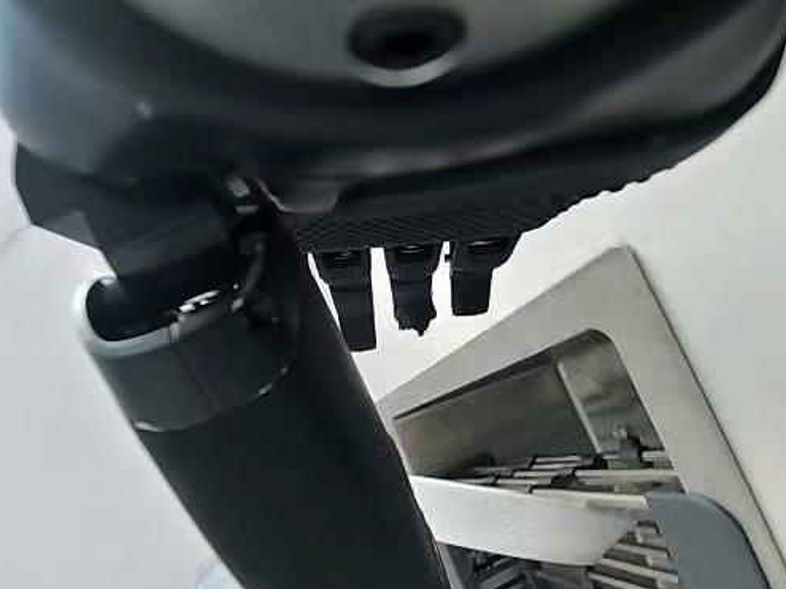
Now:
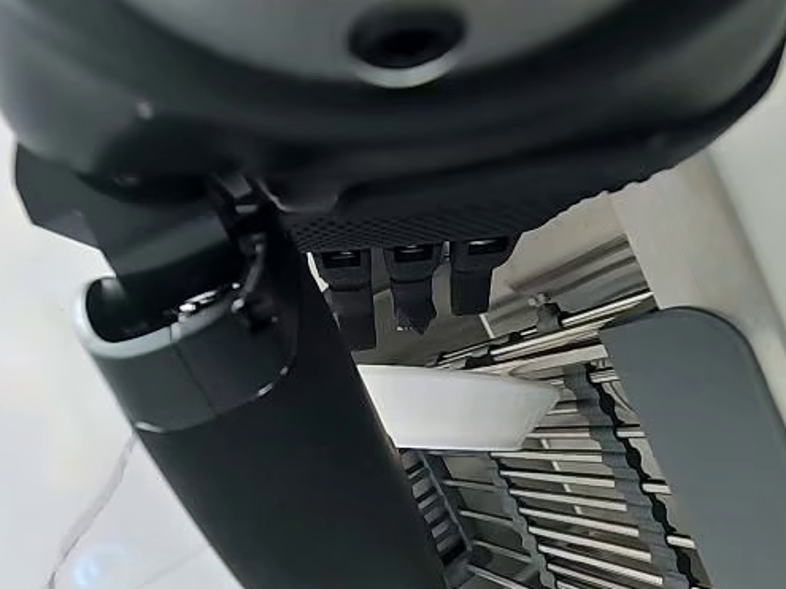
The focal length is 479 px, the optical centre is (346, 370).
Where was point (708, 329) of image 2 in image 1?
[717, 517]
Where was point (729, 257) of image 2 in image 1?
[727, 474]
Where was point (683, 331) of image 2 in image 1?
[701, 514]
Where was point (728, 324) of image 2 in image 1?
[729, 518]
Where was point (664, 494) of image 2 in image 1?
out of view
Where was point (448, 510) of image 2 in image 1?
out of view
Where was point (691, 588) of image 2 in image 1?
out of view
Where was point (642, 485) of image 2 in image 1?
out of view
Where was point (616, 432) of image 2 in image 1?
hidden
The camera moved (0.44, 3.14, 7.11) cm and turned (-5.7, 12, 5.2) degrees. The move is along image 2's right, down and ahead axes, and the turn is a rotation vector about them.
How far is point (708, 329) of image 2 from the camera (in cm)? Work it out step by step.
Same point in image 1: (717, 517)
Lens distortion: small
Without the rotation = (717, 517) rotated by (5.7, -12, -5.2) degrees = (579, 427)
Parallax in x = 579 - 708 = -129 px
Pixels from centre = 579 - 346 = 233 px
Depth = (focal length * move right - pixels from centre * move ahead) / parallax = (479 * 0.44 - 233 * 7.11) / (-129) = (210.76 - 1656.63) / (-129) = -1445.87 / (-129) = 11.2 cm
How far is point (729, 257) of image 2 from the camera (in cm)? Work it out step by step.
Same point in image 1: (727, 474)
Lens distortion: small
Without the rotation = (727, 474) rotated by (5.7, -12, -5.2) degrees = (586, 389)
Parallax in x = 586 - 729 = -143 px
Pixels from centre = 586 - 346 = 240 px
Depth = (focal length * move right - pixels from centre * move ahead) / parallax = (479 * 0.44 - 240 * 7.11) / (-143) = (210.76 - 1706.4) / (-143) = -1495.64 / (-143) = 10.5 cm
